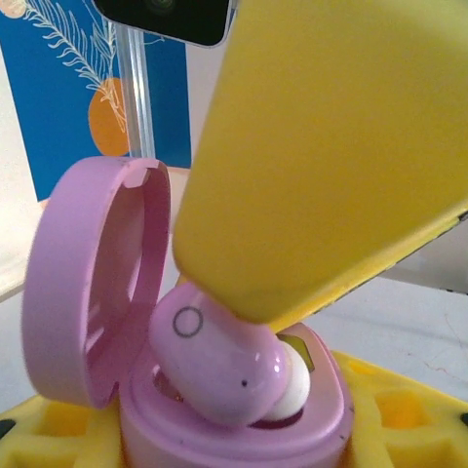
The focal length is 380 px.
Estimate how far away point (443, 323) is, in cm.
54.4
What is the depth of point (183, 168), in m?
0.860
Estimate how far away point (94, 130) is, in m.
0.760
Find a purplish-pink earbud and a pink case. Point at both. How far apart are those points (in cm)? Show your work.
Purplish-pink earbud: at (242, 377), depth ≈ 5.5 cm
Pink case: at (98, 223), depth ≈ 5.7 cm
Difference in the image plane ≈ 3.1 cm
Depth difference = 5.7 − 5.5 = 0.2 cm
Straight-line distance = √(difference in the image plane² + depth difference²) = √(3.1² + 0.2²) = 3.1 cm
